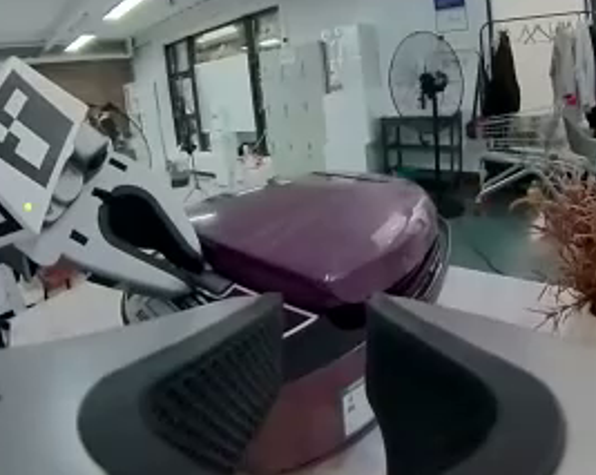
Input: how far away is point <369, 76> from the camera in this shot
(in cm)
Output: Depth: 292.3 centimeters.
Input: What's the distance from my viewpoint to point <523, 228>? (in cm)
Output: 210.9 centimeters, roughly.
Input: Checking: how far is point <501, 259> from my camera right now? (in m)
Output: Close to 1.862 meters.
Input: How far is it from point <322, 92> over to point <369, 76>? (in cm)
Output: About 52.1 centimeters.
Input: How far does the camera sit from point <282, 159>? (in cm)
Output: Approximately 395.4 centimeters.
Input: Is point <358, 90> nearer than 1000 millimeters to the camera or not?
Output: No
